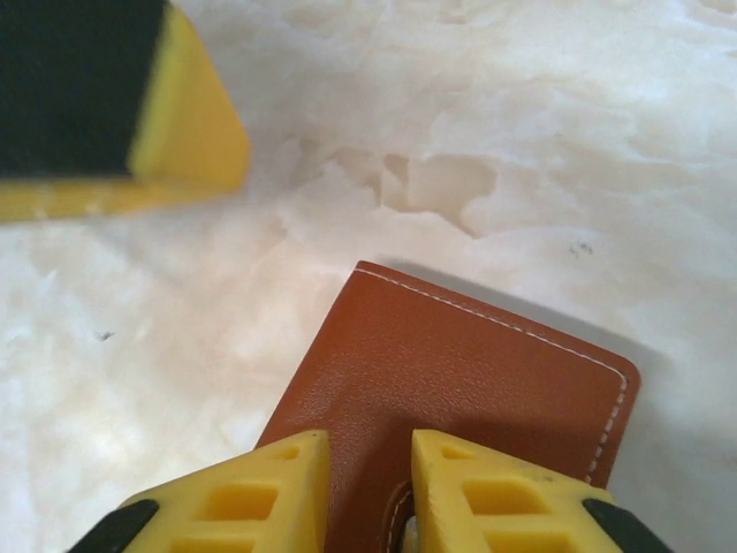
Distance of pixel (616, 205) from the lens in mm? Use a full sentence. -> The range from the camera to pixel (616, 205) is 129mm.
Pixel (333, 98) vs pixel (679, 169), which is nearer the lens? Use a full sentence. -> Depth-wise, of pixel (333, 98) and pixel (679, 169), the nearer is pixel (679, 169).
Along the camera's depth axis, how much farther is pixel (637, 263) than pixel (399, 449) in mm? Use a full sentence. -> Behind pixel (399, 449), at a greater camera distance, sits pixel (637, 263), by 20mm.
